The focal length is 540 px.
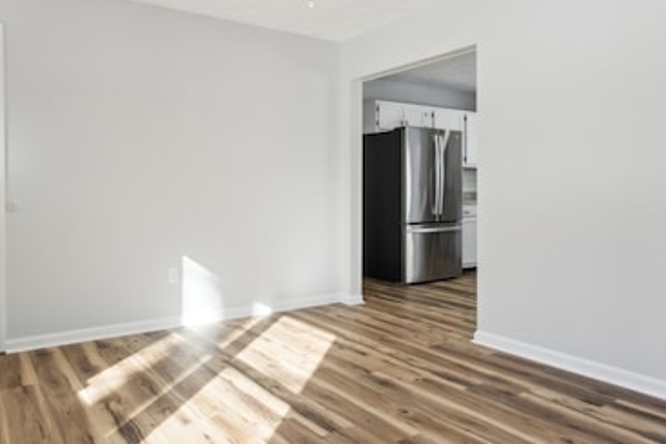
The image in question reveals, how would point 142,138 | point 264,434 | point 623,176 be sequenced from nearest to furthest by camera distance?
point 264,434 → point 623,176 → point 142,138

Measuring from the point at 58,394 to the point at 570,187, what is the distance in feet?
9.92

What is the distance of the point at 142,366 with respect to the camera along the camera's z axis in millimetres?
3315

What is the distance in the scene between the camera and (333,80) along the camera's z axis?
16.3 feet

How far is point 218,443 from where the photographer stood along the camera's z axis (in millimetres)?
2316

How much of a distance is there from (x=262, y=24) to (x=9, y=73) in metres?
1.89

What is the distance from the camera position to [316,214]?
16.2 feet

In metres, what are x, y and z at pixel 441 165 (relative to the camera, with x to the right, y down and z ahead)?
(1.29, -0.67, 6.22)

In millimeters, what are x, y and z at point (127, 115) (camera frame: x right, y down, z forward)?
(-1493, -790, 3961)

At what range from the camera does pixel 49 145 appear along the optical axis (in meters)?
3.70

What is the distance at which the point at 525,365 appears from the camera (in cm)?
324

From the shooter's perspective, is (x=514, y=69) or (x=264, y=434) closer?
(x=264, y=434)

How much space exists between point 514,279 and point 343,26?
2519mm

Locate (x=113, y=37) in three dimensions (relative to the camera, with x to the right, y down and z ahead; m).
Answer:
(-1.58, -1.34, 3.87)

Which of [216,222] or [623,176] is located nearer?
[623,176]

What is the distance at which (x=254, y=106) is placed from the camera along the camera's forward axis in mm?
4527

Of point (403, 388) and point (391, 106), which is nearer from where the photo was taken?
point (403, 388)

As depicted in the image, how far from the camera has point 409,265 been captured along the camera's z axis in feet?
19.8

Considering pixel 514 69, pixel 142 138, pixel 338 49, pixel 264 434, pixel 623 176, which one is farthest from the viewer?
pixel 338 49

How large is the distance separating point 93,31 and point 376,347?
296 cm

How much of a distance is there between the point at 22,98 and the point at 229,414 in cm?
252

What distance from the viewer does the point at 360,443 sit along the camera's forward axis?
7.48 ft

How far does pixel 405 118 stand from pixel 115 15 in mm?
3686
